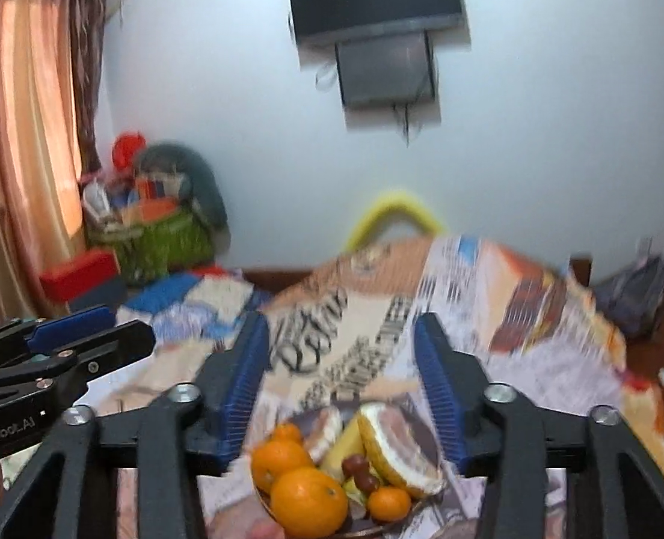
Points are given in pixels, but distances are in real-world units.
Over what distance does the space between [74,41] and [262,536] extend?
242.6cm

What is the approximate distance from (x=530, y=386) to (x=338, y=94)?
144.5 cm

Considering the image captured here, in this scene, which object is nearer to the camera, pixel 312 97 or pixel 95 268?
pixel 95 268

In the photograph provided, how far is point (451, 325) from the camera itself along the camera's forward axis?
625mm

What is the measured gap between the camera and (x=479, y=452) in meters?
0.069

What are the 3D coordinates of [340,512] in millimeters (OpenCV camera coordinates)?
(6, 204, 264)

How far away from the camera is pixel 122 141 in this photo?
185.4cm

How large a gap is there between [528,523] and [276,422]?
1.408 feet

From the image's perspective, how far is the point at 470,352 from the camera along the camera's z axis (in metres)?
0.532

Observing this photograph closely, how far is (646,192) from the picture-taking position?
48.97 inches

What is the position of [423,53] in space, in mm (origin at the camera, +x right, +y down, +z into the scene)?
(364, -846, 1263)

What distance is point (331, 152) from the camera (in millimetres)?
1623

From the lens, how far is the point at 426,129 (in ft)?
4.796

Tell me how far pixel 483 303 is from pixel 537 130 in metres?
1.087

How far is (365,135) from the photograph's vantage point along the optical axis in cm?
154.7

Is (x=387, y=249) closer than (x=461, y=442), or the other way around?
(x=461, y=442)

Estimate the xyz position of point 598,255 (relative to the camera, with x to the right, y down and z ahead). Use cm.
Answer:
(126.7, -3.4, 144.4)

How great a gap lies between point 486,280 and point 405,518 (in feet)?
1.754

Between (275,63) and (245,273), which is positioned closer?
(245,273)

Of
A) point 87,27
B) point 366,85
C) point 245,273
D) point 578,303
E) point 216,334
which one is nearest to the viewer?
point 578,303

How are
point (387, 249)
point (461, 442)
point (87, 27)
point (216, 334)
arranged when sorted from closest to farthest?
point (461, 442) → point (387, 249) → point (216, 334) → point (87, 27)

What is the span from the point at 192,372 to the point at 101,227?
1.491 meters

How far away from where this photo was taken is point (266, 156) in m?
1.718
